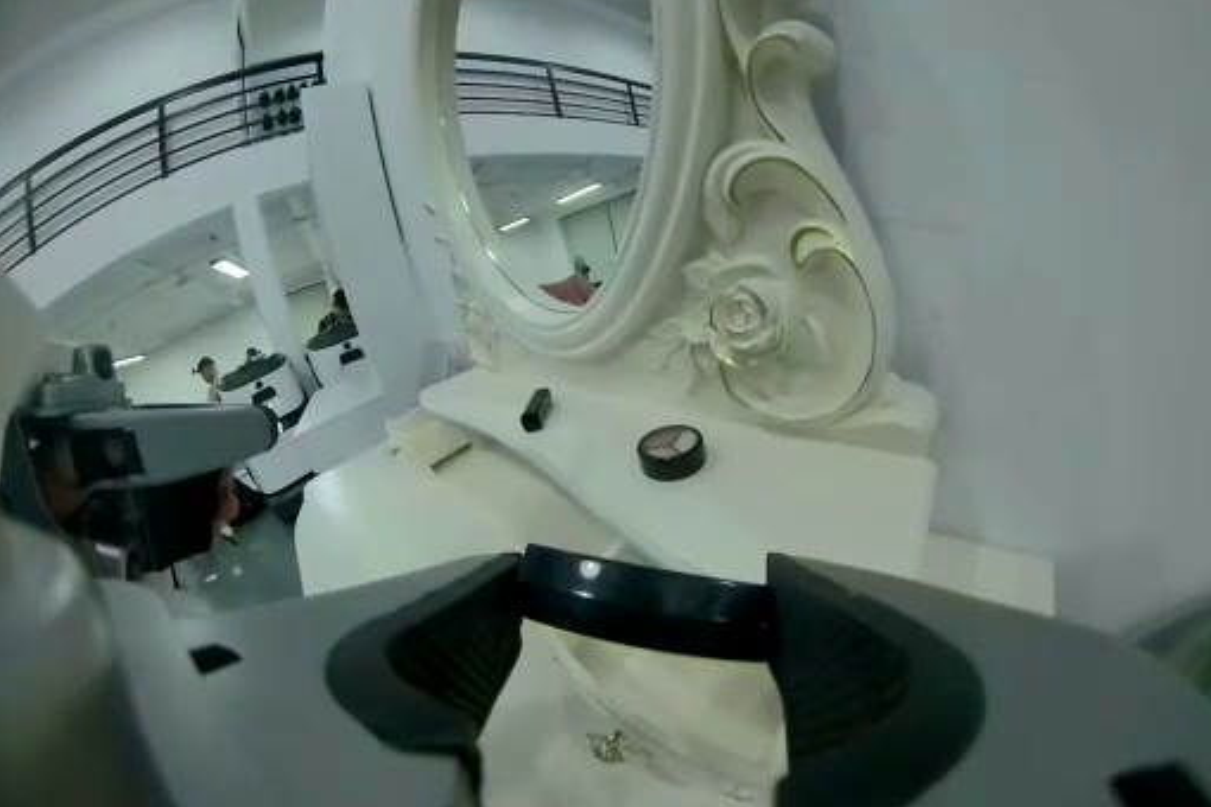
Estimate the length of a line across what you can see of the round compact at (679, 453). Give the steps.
Real span ~ 4.7 cm
Endpoints: (637, 453), (704, 453)
Span in the image = 704 - 637 = 67 px
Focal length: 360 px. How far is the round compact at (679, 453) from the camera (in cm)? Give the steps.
Distance from the camera = focal length * real span / span in the image = 360 * 4.7 / 67 = 25.3 cm
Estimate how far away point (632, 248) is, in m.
0.272
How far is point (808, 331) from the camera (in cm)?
21.6
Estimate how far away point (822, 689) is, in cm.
5.3
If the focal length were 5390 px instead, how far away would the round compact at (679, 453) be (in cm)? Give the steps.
Distance from the camera = focal length * real span / span in the image = 5390 * 4.7 / 67 = 378.1 cm
